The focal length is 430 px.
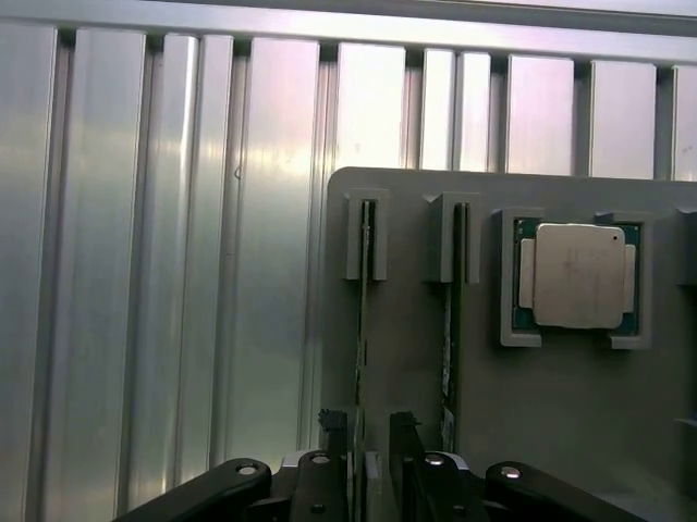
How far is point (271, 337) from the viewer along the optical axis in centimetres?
19.2

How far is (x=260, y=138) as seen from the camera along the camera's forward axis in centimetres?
19.5

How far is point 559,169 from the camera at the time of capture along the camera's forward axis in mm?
197

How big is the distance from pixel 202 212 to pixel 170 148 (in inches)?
1.29

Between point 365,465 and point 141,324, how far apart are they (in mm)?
115

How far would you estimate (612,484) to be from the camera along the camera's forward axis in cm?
18.8

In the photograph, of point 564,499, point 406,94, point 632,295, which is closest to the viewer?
point 564,499

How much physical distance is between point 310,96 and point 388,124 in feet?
0.124

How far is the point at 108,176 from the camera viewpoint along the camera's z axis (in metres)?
0.192

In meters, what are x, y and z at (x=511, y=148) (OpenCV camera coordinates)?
(0.076, -0.054, 0.197)

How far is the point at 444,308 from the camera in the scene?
18.2 centimetres

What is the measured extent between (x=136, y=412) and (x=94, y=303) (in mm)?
52

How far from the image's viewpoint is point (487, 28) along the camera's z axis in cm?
20.0

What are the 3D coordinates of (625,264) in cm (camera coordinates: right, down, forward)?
(11.6, 0.0, 17.7)

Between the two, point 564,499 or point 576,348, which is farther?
point 576,348

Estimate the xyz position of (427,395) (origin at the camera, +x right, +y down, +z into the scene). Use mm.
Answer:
(34, 56, 185)

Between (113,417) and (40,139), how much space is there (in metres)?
0.129

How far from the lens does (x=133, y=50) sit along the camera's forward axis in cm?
19.4

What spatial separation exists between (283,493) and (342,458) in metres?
0.018

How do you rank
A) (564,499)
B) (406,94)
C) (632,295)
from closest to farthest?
(564,499) → (632,295) → (406,94)

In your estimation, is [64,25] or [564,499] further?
[64,25]

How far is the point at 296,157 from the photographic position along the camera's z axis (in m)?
0.195
